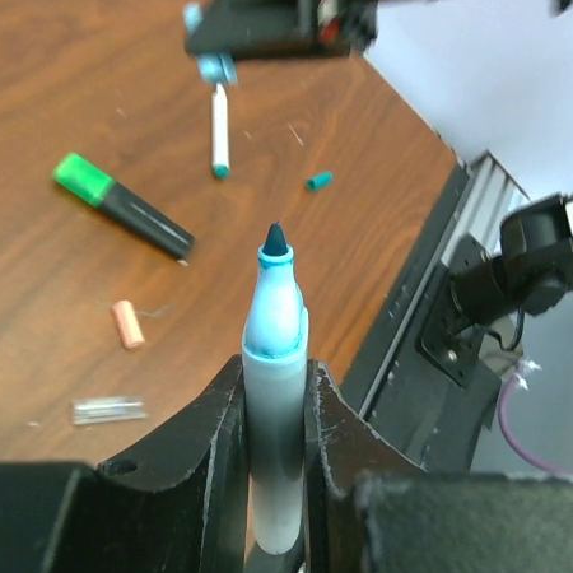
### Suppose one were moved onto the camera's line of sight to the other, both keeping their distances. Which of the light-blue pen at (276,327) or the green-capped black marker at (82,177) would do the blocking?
the light-blue pen

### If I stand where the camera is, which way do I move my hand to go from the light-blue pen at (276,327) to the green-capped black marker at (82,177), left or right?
left

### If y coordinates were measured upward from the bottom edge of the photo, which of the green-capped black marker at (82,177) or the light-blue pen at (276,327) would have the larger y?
the green-capped black marker

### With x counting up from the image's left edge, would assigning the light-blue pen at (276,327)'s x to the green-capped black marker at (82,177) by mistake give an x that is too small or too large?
too large

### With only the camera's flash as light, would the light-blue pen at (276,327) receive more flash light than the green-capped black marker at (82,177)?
yes

